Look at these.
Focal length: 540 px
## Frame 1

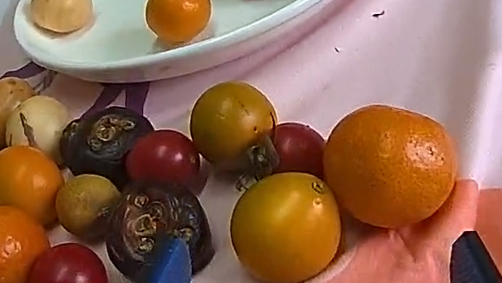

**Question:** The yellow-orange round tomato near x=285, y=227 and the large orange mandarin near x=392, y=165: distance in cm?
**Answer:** 3.9cm

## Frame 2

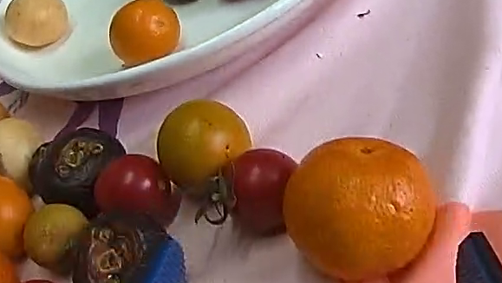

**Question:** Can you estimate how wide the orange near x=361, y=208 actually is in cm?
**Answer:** 4.6cm

